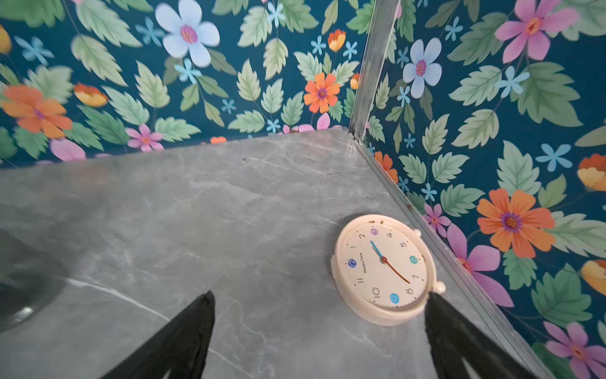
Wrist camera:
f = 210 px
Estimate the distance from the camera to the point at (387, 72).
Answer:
42.2 cm
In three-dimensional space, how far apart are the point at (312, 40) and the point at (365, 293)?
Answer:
40.9 cm
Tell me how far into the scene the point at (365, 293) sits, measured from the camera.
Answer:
23.9 cm
